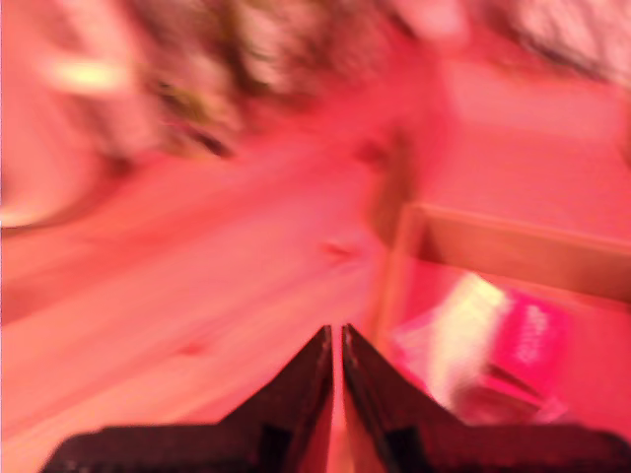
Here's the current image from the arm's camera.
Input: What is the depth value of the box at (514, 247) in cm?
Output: 35.8 centimetres
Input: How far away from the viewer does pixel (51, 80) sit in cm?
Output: 37.9 centimetres
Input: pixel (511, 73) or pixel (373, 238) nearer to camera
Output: pixel (373, 238)
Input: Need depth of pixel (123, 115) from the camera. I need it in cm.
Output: 46.5 centimetres
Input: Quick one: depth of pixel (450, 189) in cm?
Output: 45.1 centimetres
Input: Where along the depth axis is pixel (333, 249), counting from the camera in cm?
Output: 43.0 centimetres
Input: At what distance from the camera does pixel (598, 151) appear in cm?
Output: 48.1 centimetres
